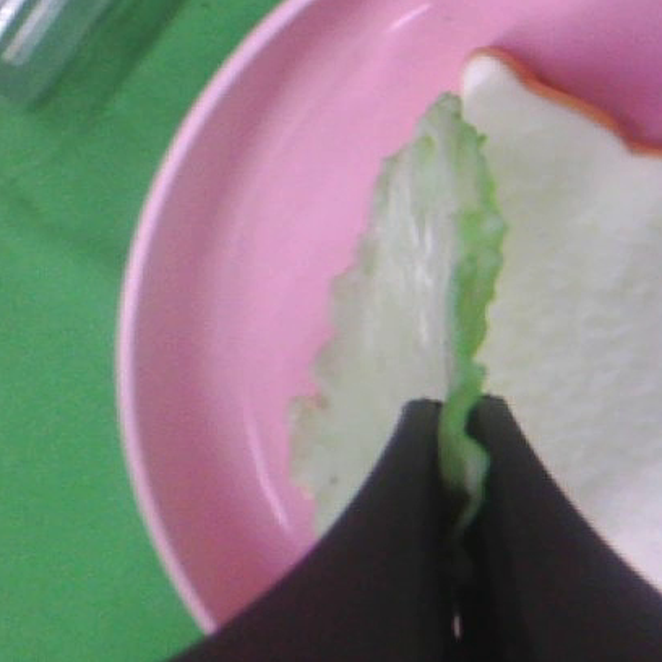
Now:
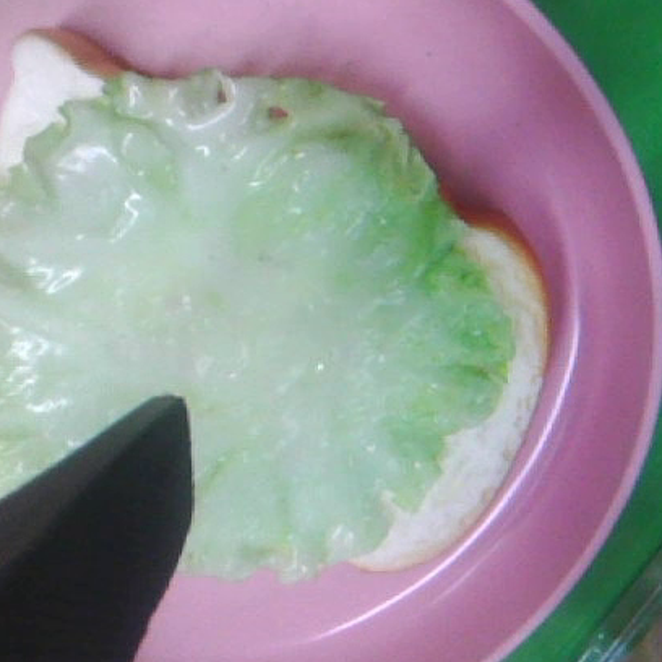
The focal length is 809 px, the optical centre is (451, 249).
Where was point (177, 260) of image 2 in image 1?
[594, 281]
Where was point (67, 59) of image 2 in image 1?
[513, 77]
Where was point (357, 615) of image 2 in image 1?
out of view
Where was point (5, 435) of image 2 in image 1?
hidden
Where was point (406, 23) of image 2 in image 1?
out of view
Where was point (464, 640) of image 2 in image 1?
out of view
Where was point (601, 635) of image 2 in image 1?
out of view
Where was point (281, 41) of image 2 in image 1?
out of view
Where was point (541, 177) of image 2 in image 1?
out of view
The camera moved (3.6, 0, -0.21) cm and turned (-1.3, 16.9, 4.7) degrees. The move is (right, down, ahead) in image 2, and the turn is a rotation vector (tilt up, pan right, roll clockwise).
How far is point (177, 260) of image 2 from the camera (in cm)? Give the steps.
In image 1: (594, 281)
Lens distortion: small
Without the rotation = (594, 281) rotated by (1.3, -16.9, -4.7) degrees = (355, 260)
Disparity in x = 355 - 177 = 178 px
Pixels from centre = 355 - 451 = -96 px
Depth = (focal length * move right - pixels from centre * move ahead) / disparity = (809 * 3.6 - (-96) * (-0.21)) / 178 = (2912.4 - 20.16) / 178 = 2892.24 / 178 = 16.2 cm
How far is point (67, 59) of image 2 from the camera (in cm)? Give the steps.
In image 1: (513, 77)
Lens distortion: small
Without the rotation = (513, 77) rotated by (1.3, -16.9, -4.7) degrees = (256, 59)
Disparity in x = 256 - 67 = 189 px
Pixels from centre = 256 - 451 = -195 px
Depth = (focal length * move right - pixels from centre * move ahead) / disparity = (809 * 3.6 - (-195) * (-0.21)) / 189 = (2912.4 - 40.95) / 189 = 2871.45 / 189 = 15.2 cm
